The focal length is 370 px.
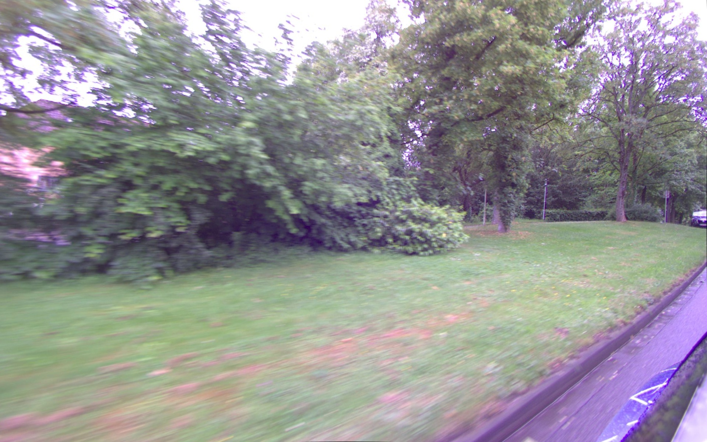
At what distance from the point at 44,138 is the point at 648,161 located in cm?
3656

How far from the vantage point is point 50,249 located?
242 inches

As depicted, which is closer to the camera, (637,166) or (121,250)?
(121,250)

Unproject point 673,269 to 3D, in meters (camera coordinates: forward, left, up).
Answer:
(8.92, -7.92, -1.22)

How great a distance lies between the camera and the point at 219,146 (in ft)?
23.3

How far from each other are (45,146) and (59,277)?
90.6 inches

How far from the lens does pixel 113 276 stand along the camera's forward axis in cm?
590

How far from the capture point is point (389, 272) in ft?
24.4

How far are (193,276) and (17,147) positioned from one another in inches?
135

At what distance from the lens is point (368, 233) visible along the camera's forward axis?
34.2 ft

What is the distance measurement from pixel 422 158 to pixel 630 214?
24.5 meters

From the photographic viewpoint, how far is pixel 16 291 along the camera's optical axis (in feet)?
17.5

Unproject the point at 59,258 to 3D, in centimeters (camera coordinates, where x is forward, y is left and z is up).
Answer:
(588, 466, -65)

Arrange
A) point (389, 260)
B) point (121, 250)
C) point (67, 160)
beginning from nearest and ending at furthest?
1. point (121, 250)
2. point (67, 160)
3. point (389, 260)

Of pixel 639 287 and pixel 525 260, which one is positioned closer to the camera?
pixel 639 287

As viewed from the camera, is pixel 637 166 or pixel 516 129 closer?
pixel 516 129

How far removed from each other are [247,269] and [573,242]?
12.6m

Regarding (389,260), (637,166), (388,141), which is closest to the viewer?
(389,260)

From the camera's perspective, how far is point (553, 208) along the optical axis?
36880mm

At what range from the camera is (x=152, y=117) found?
19.8 ft

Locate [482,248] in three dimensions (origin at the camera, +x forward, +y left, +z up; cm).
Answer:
(1153, -421, -97)

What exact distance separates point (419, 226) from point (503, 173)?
27.1ft

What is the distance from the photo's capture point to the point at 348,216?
11633 mm
